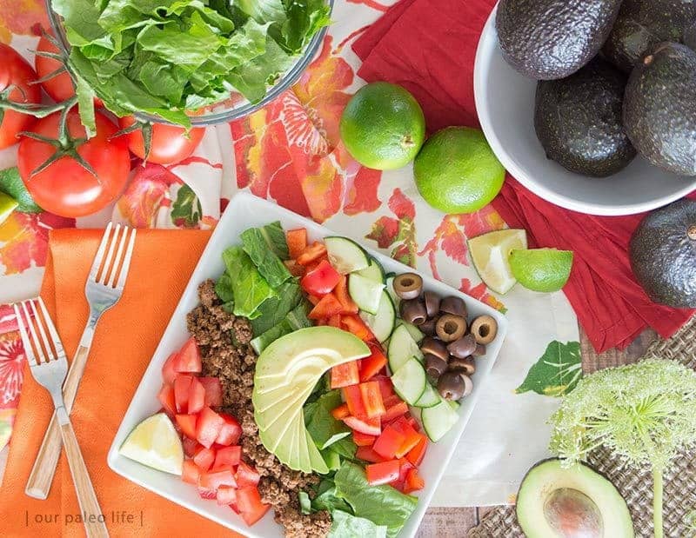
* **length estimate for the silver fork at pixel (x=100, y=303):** 199 millimeters
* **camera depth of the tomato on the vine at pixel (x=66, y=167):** 786 millimeters
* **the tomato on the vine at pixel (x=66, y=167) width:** 73 millimeters
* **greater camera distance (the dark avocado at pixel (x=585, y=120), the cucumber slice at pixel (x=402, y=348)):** The cucumber slice
